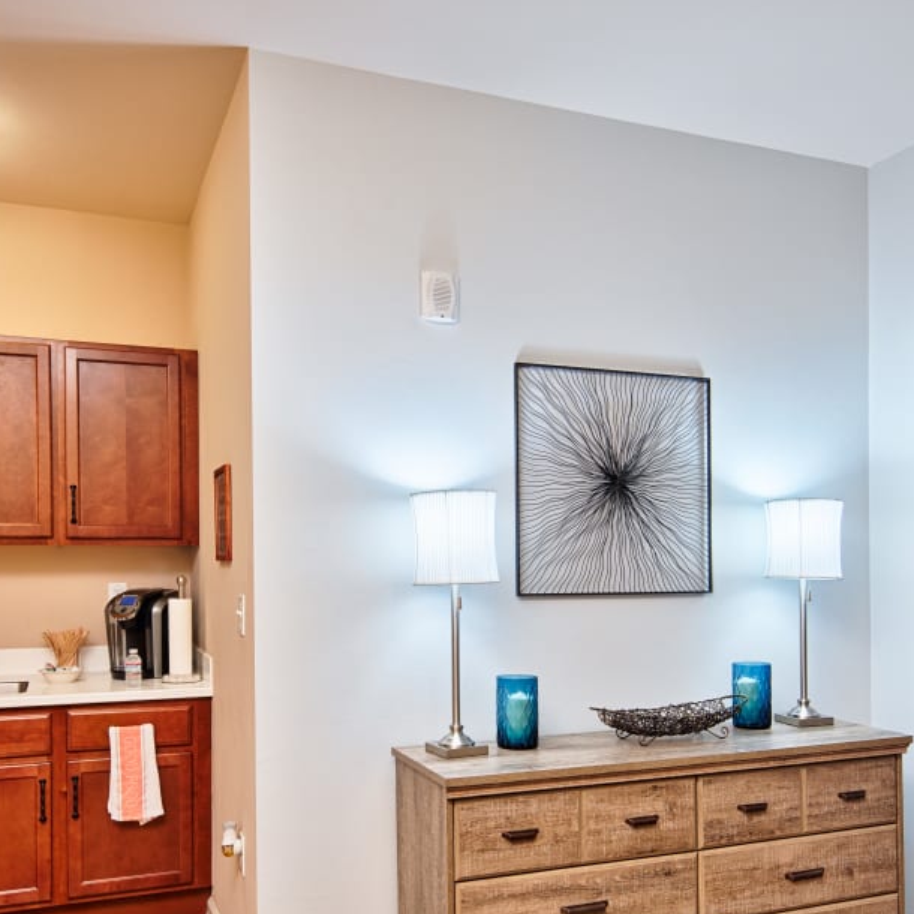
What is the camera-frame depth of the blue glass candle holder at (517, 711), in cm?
254.1
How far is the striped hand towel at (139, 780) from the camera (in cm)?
317.0
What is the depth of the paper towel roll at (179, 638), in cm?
354.1
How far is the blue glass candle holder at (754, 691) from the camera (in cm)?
284.8
